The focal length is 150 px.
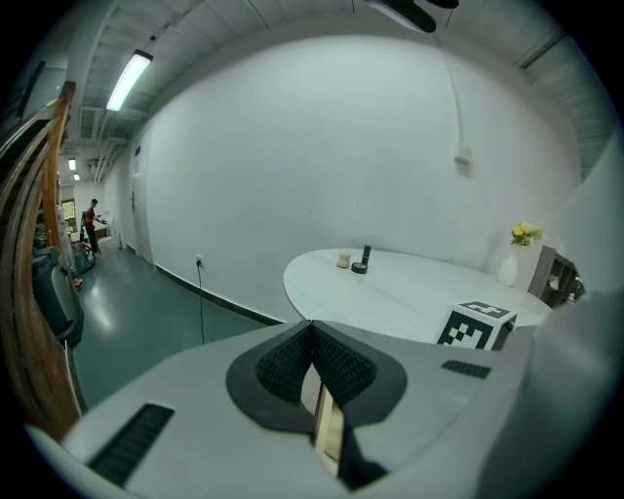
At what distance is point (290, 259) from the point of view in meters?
0.895

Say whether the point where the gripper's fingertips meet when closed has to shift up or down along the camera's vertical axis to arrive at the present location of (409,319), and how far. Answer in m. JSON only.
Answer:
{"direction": "down", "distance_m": 0.084}

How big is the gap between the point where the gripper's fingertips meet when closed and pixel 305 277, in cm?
27.0

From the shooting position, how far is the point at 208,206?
98.4cm

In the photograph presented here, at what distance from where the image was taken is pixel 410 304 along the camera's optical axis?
0.283 meters

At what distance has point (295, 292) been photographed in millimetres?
303

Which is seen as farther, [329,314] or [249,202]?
[249,202]

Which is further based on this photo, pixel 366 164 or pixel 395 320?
pixel 366 164

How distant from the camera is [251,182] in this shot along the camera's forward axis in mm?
842

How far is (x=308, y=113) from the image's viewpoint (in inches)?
25.68

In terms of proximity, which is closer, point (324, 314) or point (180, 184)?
point (324, 314)

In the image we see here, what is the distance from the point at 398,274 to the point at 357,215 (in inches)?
15.06

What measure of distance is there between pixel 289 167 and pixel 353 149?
35.8cm

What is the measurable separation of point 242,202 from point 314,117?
26.53 inches

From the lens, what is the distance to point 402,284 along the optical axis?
378mm

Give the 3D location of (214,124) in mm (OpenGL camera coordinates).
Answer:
(-750, 961, -807)

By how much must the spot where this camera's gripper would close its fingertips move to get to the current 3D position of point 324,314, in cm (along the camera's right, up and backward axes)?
(1.5, -6.3, -13.6)

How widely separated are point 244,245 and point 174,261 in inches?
46.81

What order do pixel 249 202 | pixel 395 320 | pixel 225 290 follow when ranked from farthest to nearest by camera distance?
pixel 225 290 → pixel 249 202 → pixel 395 320

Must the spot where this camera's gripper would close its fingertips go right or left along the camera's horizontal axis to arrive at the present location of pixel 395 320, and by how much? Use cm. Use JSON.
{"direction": "right", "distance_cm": 14.8}

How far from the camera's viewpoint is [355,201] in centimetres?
71.3

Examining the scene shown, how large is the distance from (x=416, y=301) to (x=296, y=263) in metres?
0.347

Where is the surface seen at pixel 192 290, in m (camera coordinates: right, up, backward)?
(-1.296, -0.467, -1.321)

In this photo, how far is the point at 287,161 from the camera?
0.753 m

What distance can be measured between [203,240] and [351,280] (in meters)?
1.252

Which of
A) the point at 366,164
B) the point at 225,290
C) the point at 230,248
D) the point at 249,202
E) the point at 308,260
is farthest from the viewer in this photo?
the point at 225,290

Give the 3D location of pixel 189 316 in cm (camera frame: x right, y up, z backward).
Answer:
(-108.5, -60.8, -102.3)
